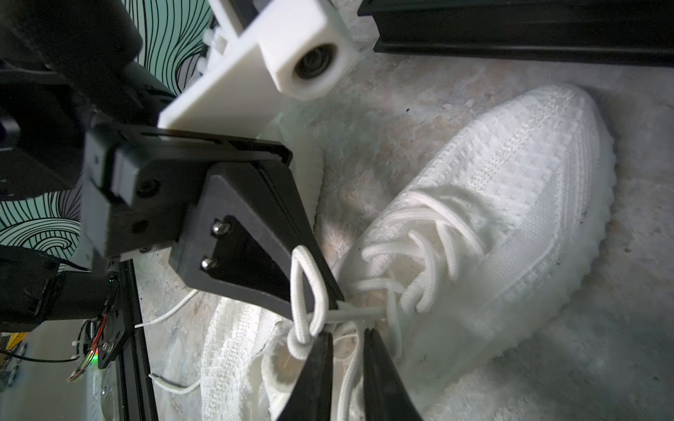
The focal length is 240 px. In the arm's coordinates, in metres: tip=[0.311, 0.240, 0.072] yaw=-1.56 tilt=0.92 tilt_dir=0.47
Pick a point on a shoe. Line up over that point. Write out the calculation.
Shoe: pixel (474, 256)
Spot straight below the gripper: (349, 340)
Offset right in the image ≈ 0.050 m
Offset up in the image ≈ 0.032 m
Image right, in the arm's axes = (cos(yaw), sin(yaw)) = (cos(-1.56), sin(-1.56)) = (0.011, -1.000)
Image up, in the arm's axes = (-sin(yaw), cos(yaw)) = (1.000, 0.011)
Move = offset right × image right + offset up × image up = 0.050 × (0.011, -1.000) + 0.032 × (1.000, 0.011) = (0.033, -0.050) m
New position = tip + move = (0.311, 0.240) + (0.033, -0.050) = (0.344, 0.190) m
Distance to move = √(0.033² + (-0.050)²) = 0.060 m
Lined up to begin with (within 0.02 m)? 0.060 ≥ 0.02, so no
